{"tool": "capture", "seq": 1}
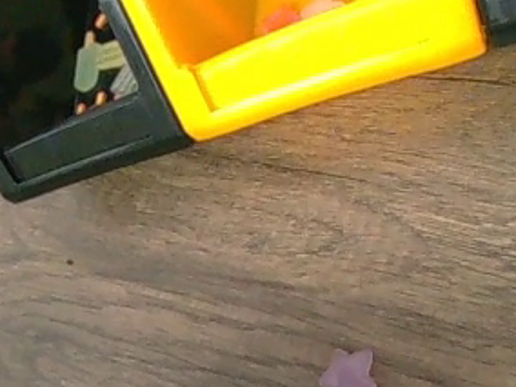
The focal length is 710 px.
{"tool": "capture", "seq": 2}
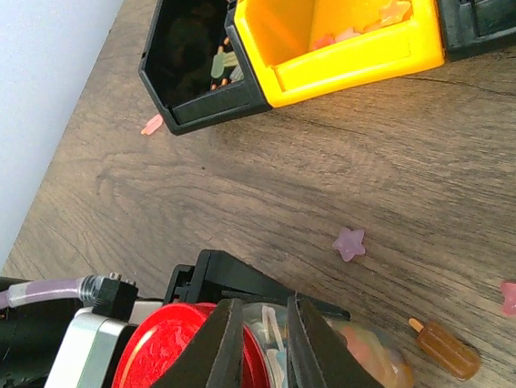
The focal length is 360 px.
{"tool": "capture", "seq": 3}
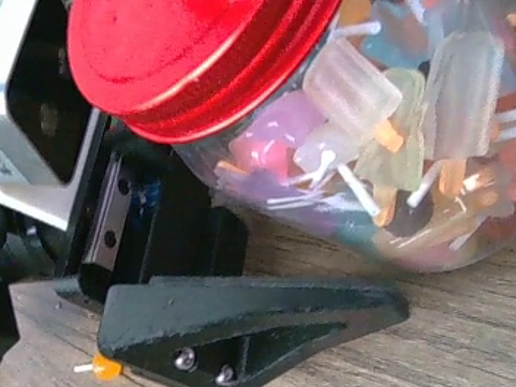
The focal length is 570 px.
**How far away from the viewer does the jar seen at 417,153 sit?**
around 128 millimetres

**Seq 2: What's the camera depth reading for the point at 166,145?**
around 399 millimetres

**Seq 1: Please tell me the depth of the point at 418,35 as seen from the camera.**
around 242 millimetres

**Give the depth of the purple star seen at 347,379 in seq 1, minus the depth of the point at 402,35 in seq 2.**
47 millimetres

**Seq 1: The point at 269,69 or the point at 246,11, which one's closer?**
the point at 269,69

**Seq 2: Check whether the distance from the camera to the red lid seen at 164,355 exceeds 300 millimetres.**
nope

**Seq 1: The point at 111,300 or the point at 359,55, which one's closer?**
the point at 359,55

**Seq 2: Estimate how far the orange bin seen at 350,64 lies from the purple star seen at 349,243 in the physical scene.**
around 112 millimetres

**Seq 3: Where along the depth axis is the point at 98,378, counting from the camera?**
around 266 millimetres

